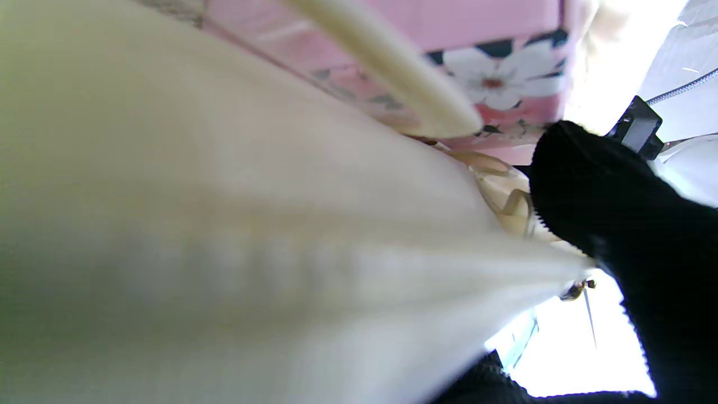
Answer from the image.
Depth of the point at (659, 90) from the viewer? Round it. Write numbers in words. Answer: thirty-eight centimetres
Please determine how far apart the point at (659, 90) and the point at (663, 62) are. Round it. Write numbers in words. Answer: ten centimetres
I want to know how far the point at (663, 62) is from the camera. Round it. Write numbers in words. Answer: thirty centimetres
